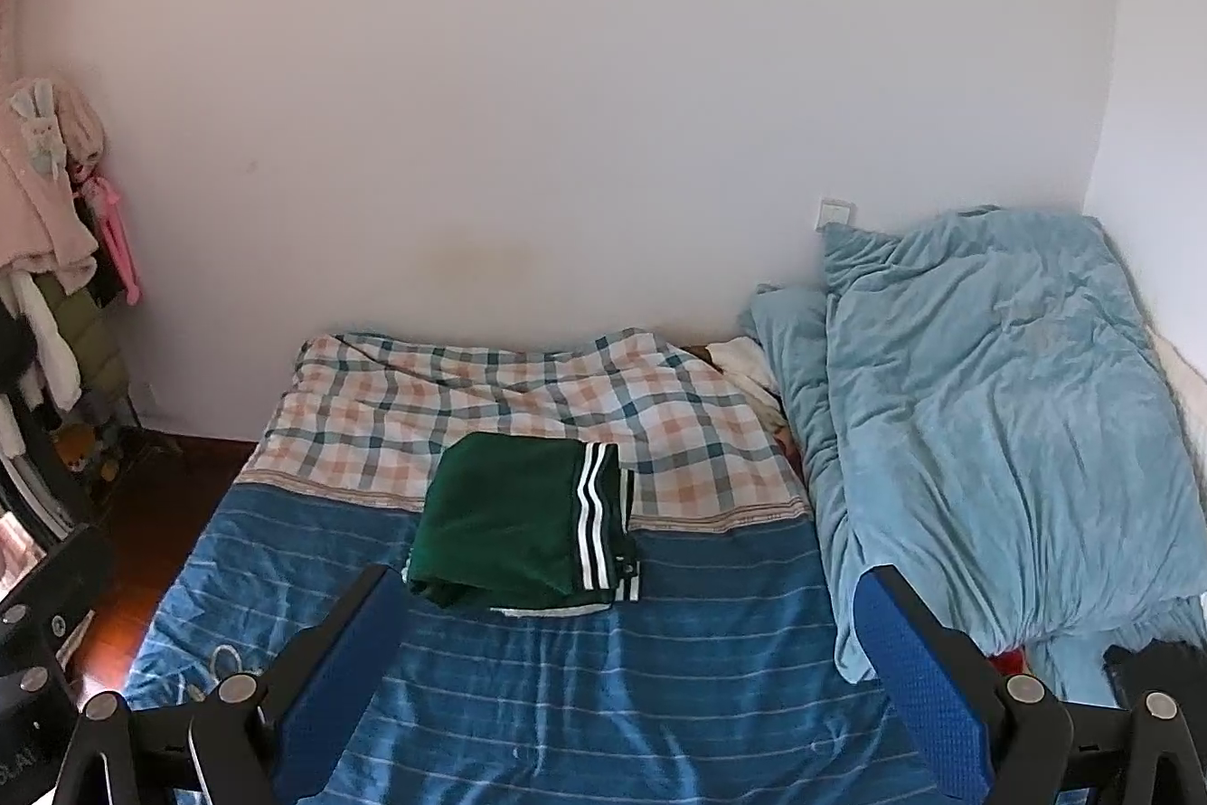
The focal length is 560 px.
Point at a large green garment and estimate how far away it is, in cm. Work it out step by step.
Position in the image: (524, 522)
Edges: (422, 516), (625, 529)
Apparent size = sqrt((625 - 422)^2 + (529 - 516)^2) = 203 px
Physical size ≈ 36.6 cm
Depth = focal length * physical size / apparent size = 560 * 36.6 / 203 = 101.0 cm
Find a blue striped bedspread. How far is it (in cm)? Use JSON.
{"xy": [660, 783], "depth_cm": 70.7}
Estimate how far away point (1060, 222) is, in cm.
116.9
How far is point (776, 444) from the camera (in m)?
1.320
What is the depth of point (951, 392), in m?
1.076
